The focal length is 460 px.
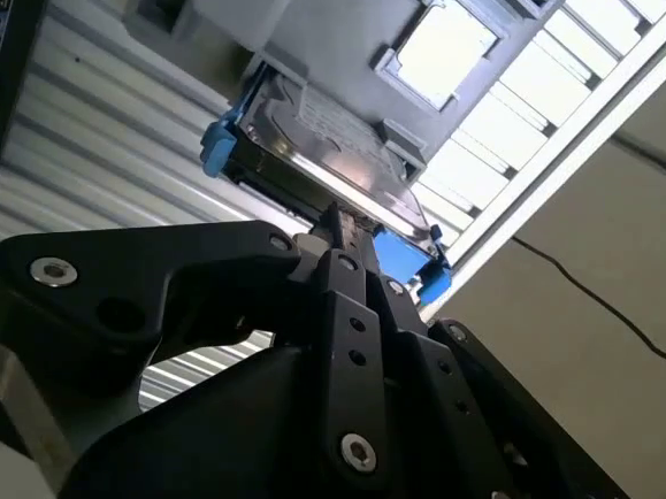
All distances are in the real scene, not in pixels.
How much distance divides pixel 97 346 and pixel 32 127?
323mm

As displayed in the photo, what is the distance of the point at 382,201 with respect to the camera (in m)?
0.19

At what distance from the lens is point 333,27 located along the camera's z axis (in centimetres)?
28.0

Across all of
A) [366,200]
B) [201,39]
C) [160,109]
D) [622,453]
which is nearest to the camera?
[366,200]

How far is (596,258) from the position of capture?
1.17 m

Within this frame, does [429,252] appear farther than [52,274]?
Yes

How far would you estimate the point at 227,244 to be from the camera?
98 millimetres

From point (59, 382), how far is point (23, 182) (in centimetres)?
33.9

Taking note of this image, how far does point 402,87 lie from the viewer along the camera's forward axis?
0.960ft

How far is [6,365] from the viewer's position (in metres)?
0.07

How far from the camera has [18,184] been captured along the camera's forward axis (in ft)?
1.11

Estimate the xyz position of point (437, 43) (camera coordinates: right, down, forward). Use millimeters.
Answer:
(63, -125, 275)

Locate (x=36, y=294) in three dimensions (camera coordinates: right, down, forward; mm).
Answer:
(-43, 7, 65)

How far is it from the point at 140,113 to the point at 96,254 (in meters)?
0.27

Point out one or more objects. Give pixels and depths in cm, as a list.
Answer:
- small flat silver-white chip [445, 48]: 27.6 cm
- disk [329, 135]: 21.7 cm

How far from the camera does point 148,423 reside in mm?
63

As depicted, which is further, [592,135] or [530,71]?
[592,135]

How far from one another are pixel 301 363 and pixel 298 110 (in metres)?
0.16
